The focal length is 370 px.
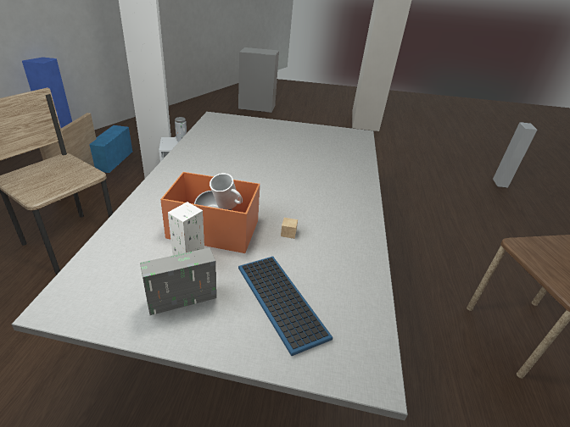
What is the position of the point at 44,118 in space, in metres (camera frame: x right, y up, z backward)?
(-1.334, 0.526, -1.955)

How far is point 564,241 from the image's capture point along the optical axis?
185.3cm

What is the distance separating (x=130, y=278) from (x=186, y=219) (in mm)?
288

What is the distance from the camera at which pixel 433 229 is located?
264.1 cm

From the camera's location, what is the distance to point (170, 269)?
38.77 inches

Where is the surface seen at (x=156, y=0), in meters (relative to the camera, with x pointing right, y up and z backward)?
(-0.721, 1.188, -2.028)

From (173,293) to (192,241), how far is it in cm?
17.8

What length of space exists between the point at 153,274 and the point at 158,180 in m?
0.774

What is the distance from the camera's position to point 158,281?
983 millimetres

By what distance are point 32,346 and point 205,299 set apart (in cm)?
108.6

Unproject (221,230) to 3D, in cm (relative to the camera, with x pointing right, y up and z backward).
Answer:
(-21.8, -5.8, -125.6)

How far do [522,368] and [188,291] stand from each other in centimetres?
154.2

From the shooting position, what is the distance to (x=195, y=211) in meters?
1.107

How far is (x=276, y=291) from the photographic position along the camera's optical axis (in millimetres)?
1147

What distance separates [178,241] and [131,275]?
0.202m

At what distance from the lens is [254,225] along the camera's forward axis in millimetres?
1386

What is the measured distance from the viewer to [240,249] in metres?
1.291

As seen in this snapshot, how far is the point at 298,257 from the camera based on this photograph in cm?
130.7
